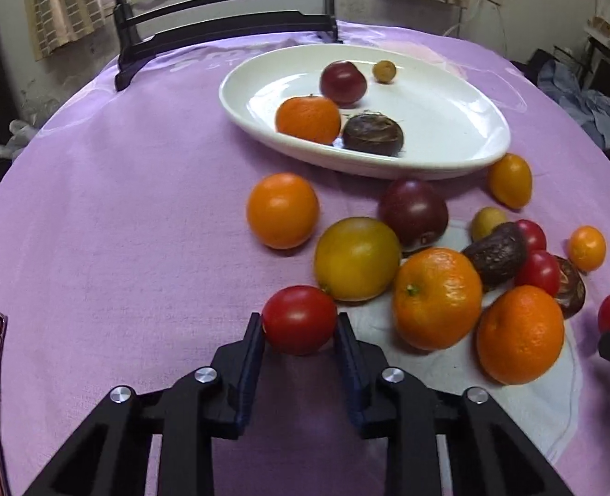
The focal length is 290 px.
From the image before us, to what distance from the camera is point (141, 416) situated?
6.2 centimetres

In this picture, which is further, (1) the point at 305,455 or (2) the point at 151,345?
(2) the point at 151,345

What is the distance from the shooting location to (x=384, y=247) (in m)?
0.119

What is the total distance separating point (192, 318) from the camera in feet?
0.418

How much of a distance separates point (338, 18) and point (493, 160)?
1038 mm

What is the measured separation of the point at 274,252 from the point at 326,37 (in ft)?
1.341

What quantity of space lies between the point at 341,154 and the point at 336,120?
0.156 ft

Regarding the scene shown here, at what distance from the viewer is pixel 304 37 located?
1.267 ft

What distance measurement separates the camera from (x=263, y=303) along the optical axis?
5.26 inches

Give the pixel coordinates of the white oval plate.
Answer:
(441, 101)

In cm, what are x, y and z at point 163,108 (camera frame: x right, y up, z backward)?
(-14.9, 14.9, -24.8)

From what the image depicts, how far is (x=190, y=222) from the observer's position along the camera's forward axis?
0.527ft

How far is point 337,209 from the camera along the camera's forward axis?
16.7 centimetres

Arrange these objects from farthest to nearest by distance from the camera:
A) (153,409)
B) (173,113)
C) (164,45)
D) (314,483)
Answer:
(164,45) → (173,113) → (314,483) → (153,409)

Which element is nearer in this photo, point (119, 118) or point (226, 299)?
point (226, 299)

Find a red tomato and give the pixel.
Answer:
(299, 319)

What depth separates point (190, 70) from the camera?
0.309 m

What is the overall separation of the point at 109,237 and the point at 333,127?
0.164 metres

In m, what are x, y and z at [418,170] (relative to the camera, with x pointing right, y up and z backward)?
(0.062, 0.042, -0.142)
